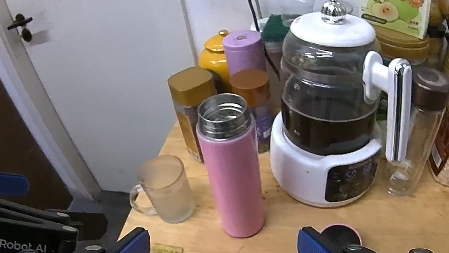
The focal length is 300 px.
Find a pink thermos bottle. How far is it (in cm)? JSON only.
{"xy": [225, 122], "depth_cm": 29.2}
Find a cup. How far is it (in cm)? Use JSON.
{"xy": [162, 176], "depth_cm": 41.9}
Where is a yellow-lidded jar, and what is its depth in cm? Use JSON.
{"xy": [211, 58], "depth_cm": 59.2}
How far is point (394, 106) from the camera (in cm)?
27.9
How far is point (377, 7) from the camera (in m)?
0.358
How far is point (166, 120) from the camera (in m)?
0.945
